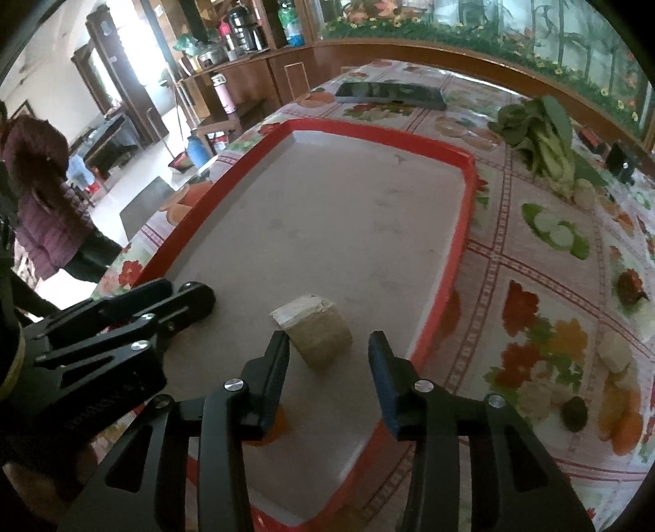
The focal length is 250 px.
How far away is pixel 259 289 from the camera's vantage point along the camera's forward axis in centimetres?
17.0

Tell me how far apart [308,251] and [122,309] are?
13.7cm

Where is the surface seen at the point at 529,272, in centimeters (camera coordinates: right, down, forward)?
(15.1, 0.0, 14.1)

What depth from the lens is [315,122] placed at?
0.232 meters

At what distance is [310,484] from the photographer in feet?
0.337

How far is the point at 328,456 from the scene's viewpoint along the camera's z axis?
11.1 cm

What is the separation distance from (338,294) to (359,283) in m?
0.016

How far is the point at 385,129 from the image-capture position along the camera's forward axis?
202 mm

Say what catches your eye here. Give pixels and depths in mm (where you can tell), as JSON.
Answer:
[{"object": "purple jacket", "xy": [41, 209]}, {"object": "tray", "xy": [461, 242], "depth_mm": 131}]

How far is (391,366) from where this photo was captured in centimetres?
8.4

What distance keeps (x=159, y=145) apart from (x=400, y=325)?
3.517m

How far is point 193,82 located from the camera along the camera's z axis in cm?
124.7

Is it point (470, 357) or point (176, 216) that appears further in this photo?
point (176, 216)

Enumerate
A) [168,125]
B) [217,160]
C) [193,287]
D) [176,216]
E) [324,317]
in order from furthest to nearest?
[168,125] → [217,160] → [176,216] → [193,287] → [324,317]

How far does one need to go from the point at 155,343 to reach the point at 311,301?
0.253ft

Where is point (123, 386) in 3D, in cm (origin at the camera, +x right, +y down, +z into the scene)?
(-6.8, 3.8, 5.8)

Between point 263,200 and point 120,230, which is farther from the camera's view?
point 120,230

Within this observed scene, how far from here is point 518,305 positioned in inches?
5.21
